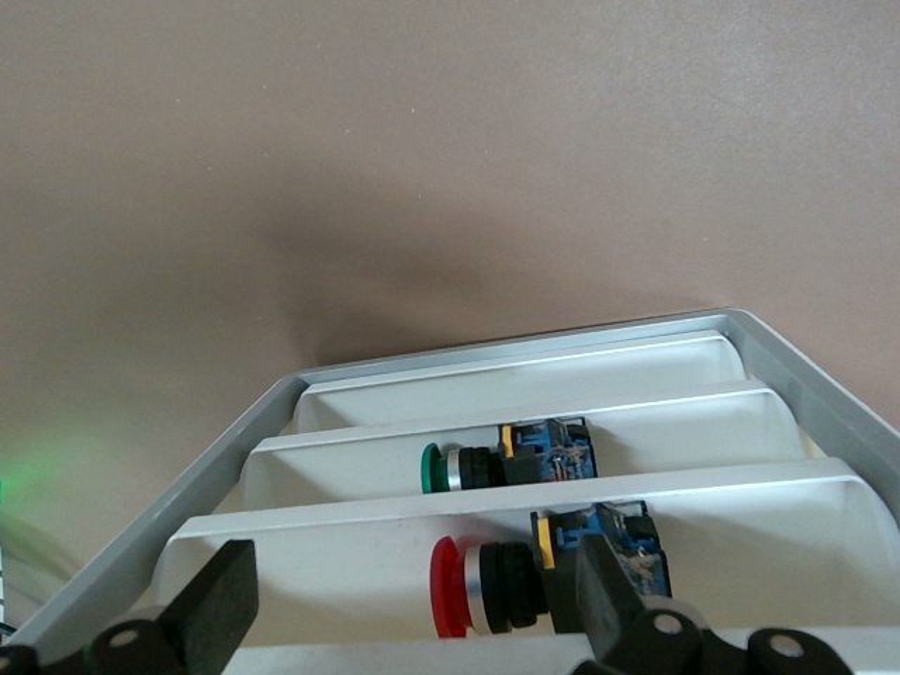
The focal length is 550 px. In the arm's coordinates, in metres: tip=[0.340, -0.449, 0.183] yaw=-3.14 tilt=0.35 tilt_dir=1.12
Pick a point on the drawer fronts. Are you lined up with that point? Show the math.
Drawer fronts: pixel (422, 554)
Going straight down, the gripper lands at: (485, 325)
Offset right in the image: about -0.005 m
Offset up in the image: about -0.027 m
Image right, in the arm's axes = (cos(yaw), sin(yaw)) = (cos(-3.14), sin(-3.14)) = (-1.000, -0.002)
Image up, in the arm's axes = (-sin(yaw), cos(yaw)) = (0.002, -1.000)
Move = offset right * image right + offset up * image up = -0.005 * (-1.000, -0.002) + (-0.027) * (0.002, -1.000) = (0.005, 0.027) m
Goal = tip + move = (0.340, -0.449) + (0.005, 0.027) = (0.345, -0.422) m
Distance to move = sqrt(0.005^2 + 0.027^2) = 0.027 m
Lined up (within 0.02 m)? 0.027 >= 0.02, so no
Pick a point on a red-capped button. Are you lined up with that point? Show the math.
Red-capped button: pixel (485, 587)
Going straight down, the gripper lands at: (485, 325)
Offset right in the image: about 0.020 m
Offset up in the image: about -0.020 m
Image right, in the arm's axes = (cos(yaw), sin(yaw)) = (cos(-3.14), sin(-3.14)) = (-1.000, -0.002)
Image up, in the arm's axes = (-sin(yaw), cos(yaw)) = (0.002, -1.000)
Move = offset right * image right + offset up * image up = 0.020 * (-1.000, -0.002) + (-0.020) * (0.002, -1.000) = (-0.020, 0.020) m
Goal = tip + move = (0.340, -0.449) + (-0.020, 0.020) = (0.320, -0.429) m
Distance to move = sqrt((-0.020)^2 + 0.020^2) = 0.028 m
Lined up (within 0.02 m)? 0.028 >= 0.02, so no
